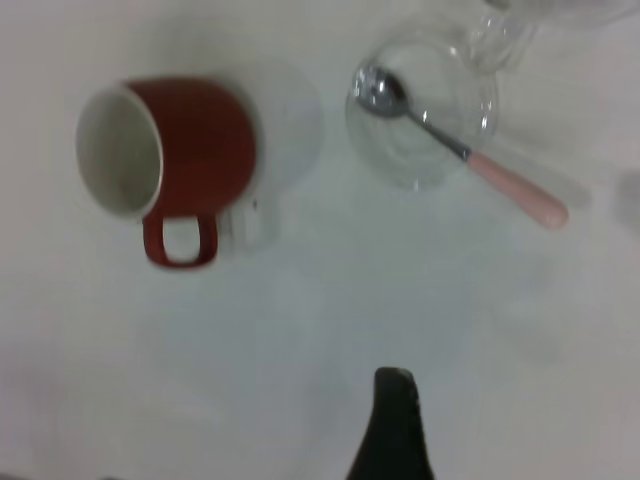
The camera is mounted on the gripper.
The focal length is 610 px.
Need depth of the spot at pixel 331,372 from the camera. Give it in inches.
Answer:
Around 16.8 in.
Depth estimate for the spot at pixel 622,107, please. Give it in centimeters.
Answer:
Around 30.1 cm.
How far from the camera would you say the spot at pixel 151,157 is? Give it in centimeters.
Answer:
I'd say 39.6 cm.
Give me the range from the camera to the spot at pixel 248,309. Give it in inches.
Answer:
18.0 in.
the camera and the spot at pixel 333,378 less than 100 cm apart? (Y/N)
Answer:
Y.
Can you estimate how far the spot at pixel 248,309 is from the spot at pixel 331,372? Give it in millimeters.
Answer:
Roughly 80 mm.
